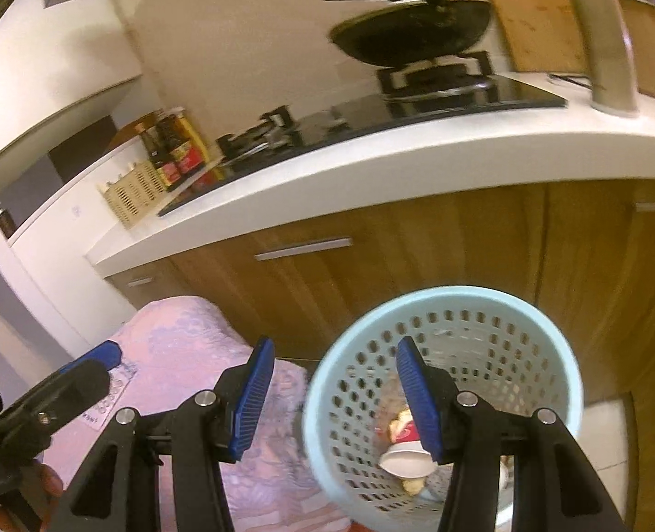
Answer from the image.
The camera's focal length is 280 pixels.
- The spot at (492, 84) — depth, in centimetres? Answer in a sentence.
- Measured from the camera, the spot at (492, 84) is 34.5 cm away.
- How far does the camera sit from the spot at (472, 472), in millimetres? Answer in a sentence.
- In camera coordinates, the spot at (472, 472) has a depth of 48 mm.
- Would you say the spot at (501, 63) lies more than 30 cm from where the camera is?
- yes
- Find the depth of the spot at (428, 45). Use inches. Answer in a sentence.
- In this image, the depth of the spot at (428, 45) is roughly 12.2 in.
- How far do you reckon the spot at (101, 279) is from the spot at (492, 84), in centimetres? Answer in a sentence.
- Going straight from the spot at (101, 279) to the spot at (492, 84) covers 105.5 cm.
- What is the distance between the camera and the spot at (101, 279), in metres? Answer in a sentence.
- Measured from the camera, the spot at (101, 279) is 0.649 m away.
